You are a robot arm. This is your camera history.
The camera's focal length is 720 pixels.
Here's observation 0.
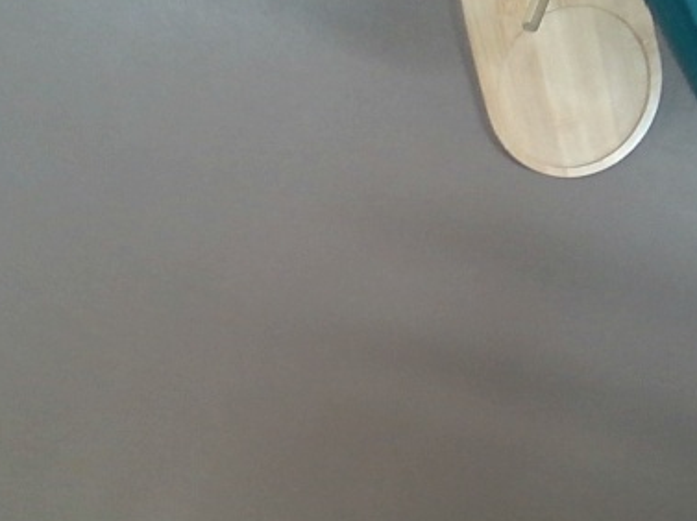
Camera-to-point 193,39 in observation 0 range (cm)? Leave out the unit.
56.4
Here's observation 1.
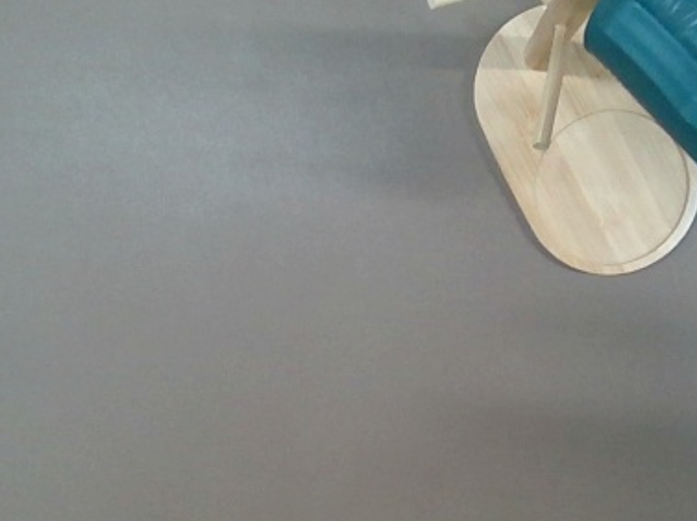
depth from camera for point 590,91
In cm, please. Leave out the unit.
55.8
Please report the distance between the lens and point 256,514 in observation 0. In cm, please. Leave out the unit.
65.9
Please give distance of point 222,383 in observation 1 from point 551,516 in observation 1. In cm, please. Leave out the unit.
30.5
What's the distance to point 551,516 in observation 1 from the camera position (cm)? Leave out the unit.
59.0
